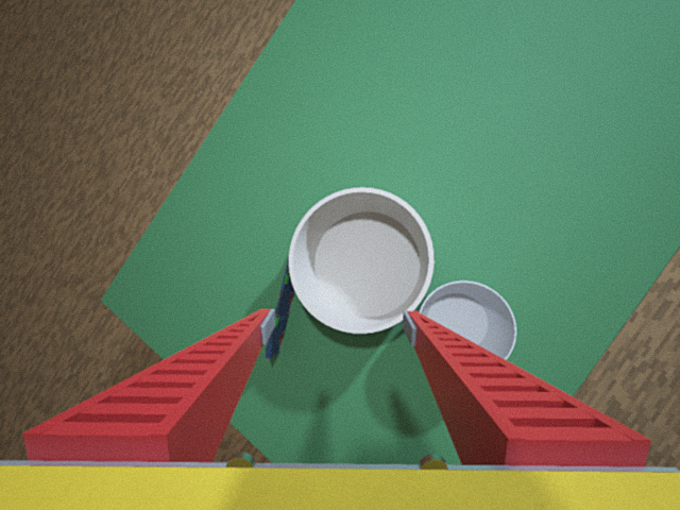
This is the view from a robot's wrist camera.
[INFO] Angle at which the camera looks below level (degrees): 76 deg
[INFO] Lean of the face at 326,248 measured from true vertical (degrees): 90 deg
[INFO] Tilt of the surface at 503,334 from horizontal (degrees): 79 deg
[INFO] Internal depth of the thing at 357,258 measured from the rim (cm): 7 cm
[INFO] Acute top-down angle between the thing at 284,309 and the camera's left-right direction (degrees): 76 deg
